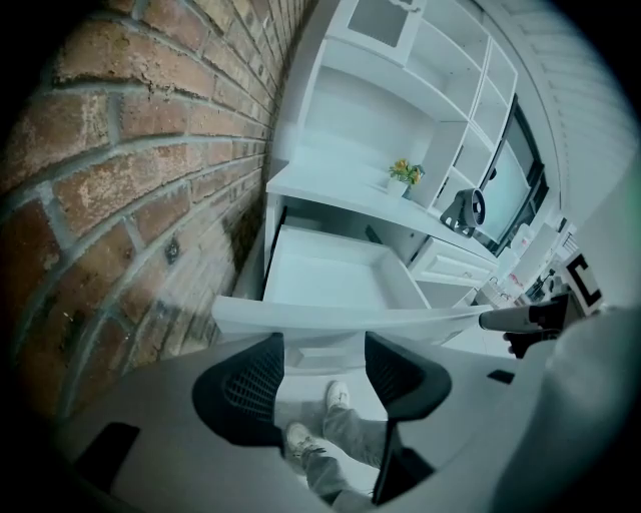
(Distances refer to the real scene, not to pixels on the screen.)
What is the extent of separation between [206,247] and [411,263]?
1.688 feet

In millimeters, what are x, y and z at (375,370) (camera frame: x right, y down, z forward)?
(31, 66, 75)

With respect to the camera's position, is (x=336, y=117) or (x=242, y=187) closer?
(x=242, y=187)

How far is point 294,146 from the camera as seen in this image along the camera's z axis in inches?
18.63

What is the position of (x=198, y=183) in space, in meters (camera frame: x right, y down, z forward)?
(-0.216, -0.131, 0.205)

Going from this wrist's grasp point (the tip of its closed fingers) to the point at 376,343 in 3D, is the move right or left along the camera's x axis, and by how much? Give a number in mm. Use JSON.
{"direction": "right", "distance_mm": 23}

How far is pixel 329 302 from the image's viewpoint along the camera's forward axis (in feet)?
0.92

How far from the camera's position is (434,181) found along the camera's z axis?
62.9 centimetres

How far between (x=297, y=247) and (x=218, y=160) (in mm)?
276

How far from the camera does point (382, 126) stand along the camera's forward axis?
0.66 meters

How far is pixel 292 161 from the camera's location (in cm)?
50.3

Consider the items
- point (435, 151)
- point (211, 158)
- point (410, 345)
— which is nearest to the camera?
point (410, 345)

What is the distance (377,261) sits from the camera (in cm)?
46.2

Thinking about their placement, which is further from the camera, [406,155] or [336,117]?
[406,155]

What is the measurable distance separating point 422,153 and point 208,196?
1148mm

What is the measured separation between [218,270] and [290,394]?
61.9cm

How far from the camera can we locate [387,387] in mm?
63

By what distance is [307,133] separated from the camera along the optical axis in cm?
66.4

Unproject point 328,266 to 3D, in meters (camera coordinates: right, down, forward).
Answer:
(0.014, 0.019, 0.415)

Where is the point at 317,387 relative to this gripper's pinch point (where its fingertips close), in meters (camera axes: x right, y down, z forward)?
(-0.031, 0.549, 0.477)

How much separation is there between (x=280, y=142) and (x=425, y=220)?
2.613ft

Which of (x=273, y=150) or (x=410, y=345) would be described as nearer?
(x=410, y=345)

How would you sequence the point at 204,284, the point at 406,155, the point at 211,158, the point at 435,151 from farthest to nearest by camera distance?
the point at 406,155 > the point at 435,151 > the point at 204,284 > the point at 211,158

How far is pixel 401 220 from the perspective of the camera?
301 millimetres

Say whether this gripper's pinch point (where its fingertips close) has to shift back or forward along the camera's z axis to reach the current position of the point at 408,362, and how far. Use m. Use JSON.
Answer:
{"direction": "back", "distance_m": 0.057}

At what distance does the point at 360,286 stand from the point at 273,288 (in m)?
0.23

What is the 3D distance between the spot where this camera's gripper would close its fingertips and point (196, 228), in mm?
290
